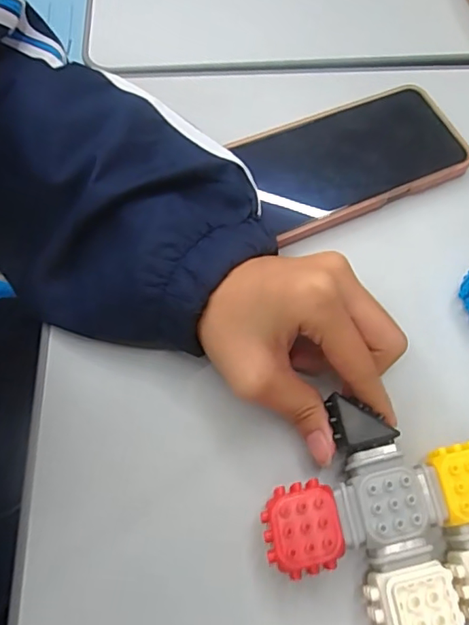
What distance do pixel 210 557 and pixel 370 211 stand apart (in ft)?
0.711

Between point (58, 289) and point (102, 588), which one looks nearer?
point (102, 588)

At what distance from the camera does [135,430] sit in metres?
0.293

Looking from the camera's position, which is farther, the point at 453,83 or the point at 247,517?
the point at 453,83

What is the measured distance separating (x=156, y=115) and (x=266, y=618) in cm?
27.6

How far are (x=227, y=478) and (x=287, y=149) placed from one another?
0.208 meters

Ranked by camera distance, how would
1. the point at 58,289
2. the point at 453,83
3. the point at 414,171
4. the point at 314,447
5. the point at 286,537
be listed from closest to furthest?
the point at 286,537, the point at 314,447, the point at 58,289, the point at 414,171, the point at 453,83

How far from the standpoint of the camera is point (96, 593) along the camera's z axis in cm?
26.8

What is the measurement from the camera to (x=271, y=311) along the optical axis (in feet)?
0.787

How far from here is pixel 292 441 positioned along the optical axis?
10.95 inches

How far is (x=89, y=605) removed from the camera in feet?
0.873

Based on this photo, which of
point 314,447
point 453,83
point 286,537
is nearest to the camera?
point 286,537

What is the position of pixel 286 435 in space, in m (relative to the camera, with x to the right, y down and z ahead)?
(0.029, 0.063, 0.279)

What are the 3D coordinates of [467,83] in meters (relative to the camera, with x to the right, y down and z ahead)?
(0.188, -0.185, 0.376)

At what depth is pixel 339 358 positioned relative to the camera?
0.239 metres

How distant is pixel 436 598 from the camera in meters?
0.214

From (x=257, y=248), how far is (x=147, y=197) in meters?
0.066

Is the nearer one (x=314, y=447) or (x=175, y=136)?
(x=314, y=447)

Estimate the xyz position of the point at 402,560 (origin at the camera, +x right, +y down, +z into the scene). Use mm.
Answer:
(75, 107, 232)

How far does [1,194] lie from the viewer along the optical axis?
33.3cm

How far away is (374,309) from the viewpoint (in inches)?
9.60

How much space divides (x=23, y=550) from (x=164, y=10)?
1218mm

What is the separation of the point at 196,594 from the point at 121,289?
0.493ft
